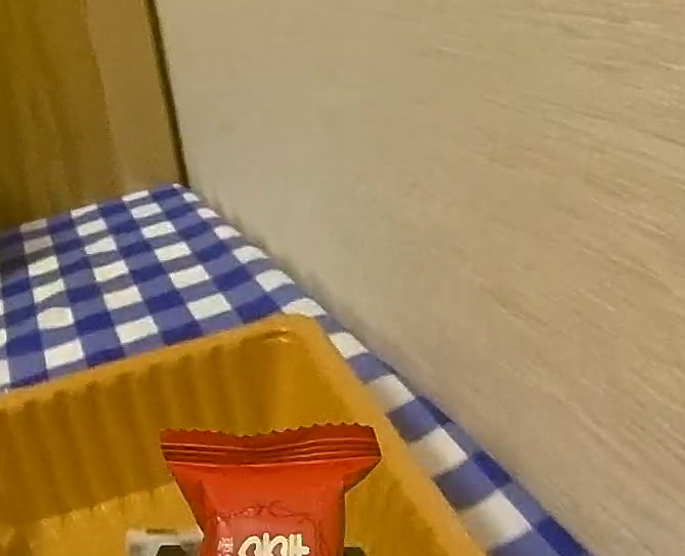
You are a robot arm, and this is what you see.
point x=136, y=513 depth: 358 mm
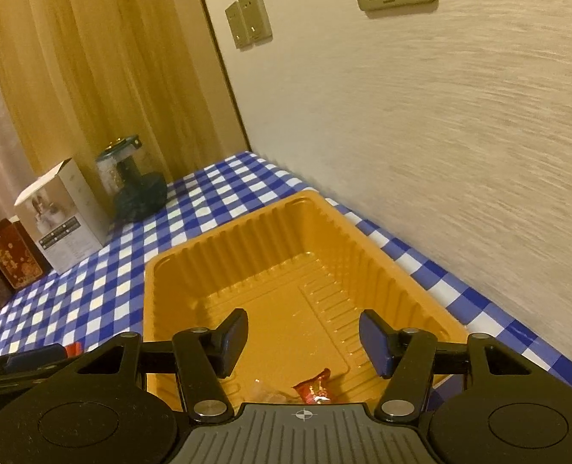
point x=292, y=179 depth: 551 mm
